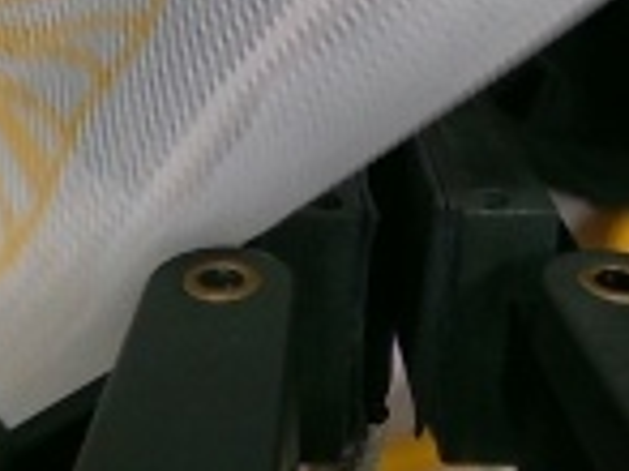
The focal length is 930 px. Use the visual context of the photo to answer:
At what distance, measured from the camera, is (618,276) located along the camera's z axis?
0.225ft

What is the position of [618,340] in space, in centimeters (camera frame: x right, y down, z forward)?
(1.9, 0.7, 6.1)

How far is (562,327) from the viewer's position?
0.207ft

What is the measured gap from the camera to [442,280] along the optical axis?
2.96 inches

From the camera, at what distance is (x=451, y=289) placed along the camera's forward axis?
7.5 cm

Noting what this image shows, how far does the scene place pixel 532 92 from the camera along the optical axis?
0.398ft

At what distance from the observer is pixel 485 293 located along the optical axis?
74 millimetres

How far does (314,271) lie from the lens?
0.081 m

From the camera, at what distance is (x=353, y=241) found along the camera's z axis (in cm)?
8.0

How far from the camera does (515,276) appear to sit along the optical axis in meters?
0.074
